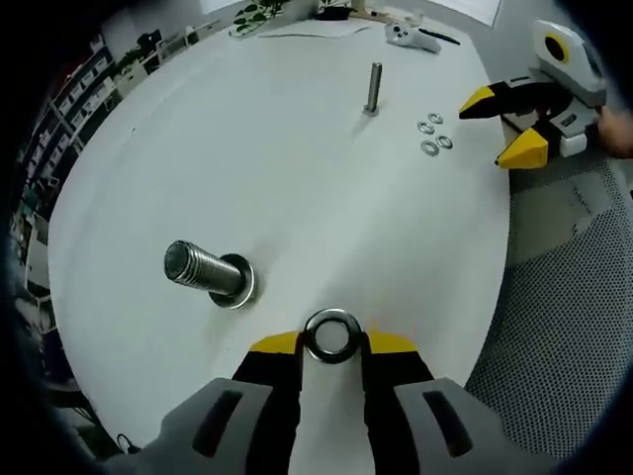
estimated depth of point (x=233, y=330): 12.5 cm
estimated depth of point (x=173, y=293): 13.3 cm
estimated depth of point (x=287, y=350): 8.2 cm
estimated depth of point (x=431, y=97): 21.0 cm
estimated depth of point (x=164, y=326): 12.3 cm
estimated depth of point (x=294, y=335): 10.0 cm
